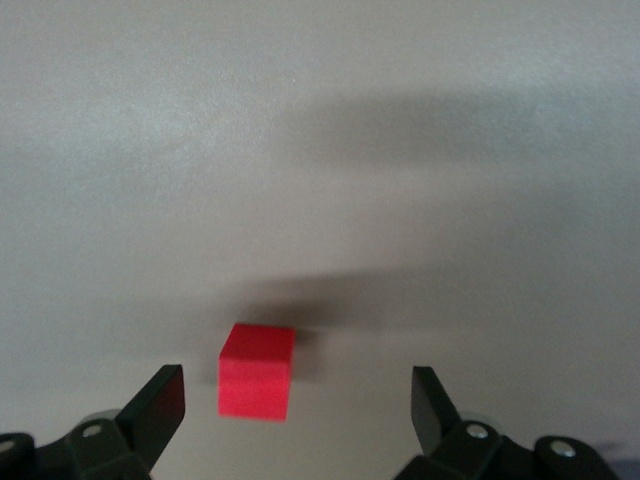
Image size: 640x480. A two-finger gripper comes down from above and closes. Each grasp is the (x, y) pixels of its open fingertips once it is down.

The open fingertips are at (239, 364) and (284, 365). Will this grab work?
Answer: No

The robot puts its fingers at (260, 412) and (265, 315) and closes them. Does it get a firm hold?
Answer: Yes

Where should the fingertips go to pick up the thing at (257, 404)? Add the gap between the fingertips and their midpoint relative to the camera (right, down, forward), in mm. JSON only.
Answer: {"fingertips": [[208, 359], [316, 369]], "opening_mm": 56, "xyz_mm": [-32, 62, 200]}

